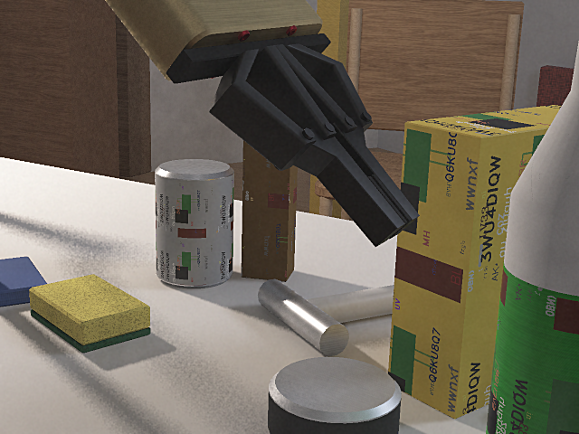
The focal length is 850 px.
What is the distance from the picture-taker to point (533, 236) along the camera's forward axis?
0.392 metres

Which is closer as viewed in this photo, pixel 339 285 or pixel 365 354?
pixel 365 354

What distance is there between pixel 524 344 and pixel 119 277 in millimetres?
500

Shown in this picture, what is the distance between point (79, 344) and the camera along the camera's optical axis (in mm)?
658

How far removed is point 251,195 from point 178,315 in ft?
0.459

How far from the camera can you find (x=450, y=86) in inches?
83.21

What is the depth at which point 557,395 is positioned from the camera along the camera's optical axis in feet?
1.307

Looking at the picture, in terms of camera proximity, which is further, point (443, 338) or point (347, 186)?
point (443, 338)

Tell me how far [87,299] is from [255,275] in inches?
7.37

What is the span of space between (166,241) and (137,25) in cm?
48.8

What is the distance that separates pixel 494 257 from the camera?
1.834ft

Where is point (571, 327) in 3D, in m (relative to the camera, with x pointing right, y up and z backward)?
(0.128, -0.051, -0.388)

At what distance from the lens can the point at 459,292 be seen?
55.4 centimetres

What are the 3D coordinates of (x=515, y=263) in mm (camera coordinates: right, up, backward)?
(108, -22, -406)

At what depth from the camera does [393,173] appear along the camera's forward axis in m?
1.972

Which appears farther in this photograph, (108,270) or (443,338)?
(108,270)

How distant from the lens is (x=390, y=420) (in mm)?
523
